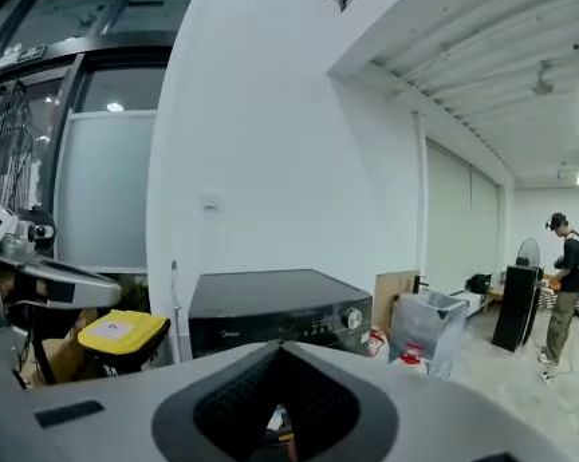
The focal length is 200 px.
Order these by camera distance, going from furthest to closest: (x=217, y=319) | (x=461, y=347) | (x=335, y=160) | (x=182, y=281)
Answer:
(x=461, y=347)
(x=335, y=160)
(x=182, y=281)
(x=217, y=319)

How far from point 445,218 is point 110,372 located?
3719 mm

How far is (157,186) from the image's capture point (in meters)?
1.046

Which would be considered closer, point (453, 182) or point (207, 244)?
point (207, 244)

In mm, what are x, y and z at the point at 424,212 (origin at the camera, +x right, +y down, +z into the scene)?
(1423, -213, 1938)

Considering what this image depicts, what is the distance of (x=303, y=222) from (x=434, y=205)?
2075mm

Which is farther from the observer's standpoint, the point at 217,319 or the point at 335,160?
the point at 335,160

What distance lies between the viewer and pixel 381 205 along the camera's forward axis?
5.621 ft

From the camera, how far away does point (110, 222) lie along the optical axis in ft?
3.863

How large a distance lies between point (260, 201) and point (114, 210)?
107.8cm

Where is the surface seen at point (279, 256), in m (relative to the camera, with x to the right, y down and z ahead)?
(-0.067, 0.170, 1.345)

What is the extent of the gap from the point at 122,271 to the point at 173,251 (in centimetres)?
57.2

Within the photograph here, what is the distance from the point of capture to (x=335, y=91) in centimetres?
152.8

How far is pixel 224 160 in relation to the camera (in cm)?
120.5

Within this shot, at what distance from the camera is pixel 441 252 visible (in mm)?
2464

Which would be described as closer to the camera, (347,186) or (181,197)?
(181,197)

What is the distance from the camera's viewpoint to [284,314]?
52.8cm

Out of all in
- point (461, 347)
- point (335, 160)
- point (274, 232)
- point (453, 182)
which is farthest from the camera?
point (453, 182)

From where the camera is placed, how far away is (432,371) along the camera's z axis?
127.6cm

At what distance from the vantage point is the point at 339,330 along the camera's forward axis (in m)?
0.598

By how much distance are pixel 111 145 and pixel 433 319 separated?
2818 millimetres

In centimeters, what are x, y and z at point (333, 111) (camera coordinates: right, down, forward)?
(35.3, -96.7, 151.5)

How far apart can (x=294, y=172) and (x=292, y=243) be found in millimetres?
490
